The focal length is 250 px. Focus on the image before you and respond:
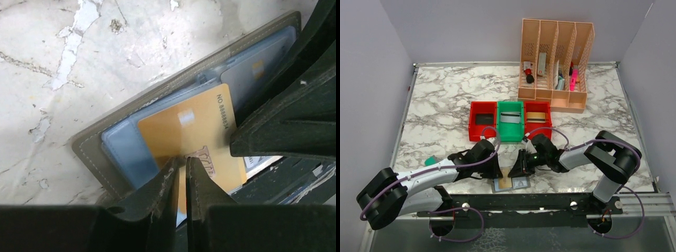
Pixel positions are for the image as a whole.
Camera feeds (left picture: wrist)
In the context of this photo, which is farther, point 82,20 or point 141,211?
point 82,20

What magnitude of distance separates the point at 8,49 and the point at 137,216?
84 mm

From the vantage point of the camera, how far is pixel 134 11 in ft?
0.39

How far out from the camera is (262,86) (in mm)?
147

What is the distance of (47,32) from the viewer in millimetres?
107

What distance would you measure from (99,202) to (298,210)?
13.8 centimetres

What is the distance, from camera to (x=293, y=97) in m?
0.12

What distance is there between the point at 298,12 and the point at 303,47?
5.1 cm

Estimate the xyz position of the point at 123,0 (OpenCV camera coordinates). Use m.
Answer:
(-0.019, -0.055, 0.114)

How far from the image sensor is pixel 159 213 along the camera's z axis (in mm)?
71

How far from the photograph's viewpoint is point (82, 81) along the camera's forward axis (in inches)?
4.74

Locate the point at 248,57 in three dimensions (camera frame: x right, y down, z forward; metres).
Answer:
(0.050, -0.043, 0.153)

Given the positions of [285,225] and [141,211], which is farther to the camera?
[141,211]

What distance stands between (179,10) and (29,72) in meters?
0.07

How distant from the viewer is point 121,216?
0.07 metres

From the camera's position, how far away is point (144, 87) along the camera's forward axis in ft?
0.44

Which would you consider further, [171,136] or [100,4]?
[171,136]
